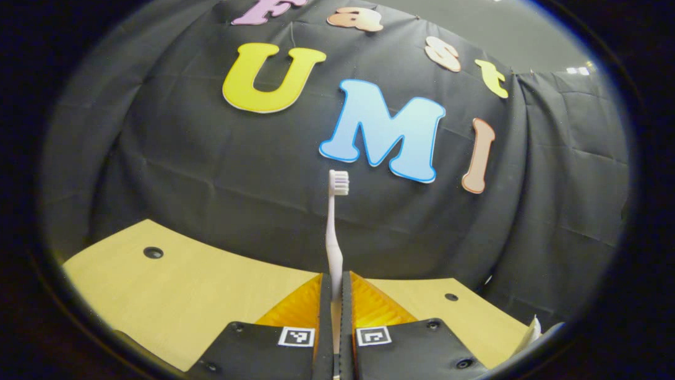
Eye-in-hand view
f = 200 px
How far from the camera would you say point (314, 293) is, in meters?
Around 0.095 m.
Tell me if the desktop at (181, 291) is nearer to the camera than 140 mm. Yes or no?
No
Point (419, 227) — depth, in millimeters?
Somewhere near 584 mm.
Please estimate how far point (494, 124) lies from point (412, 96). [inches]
Straight line: 16.0 in.
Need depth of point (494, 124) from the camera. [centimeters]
The depth is 57.9 cm.
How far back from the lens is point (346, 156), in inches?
Roughly 20.8 in from the viewpoint.
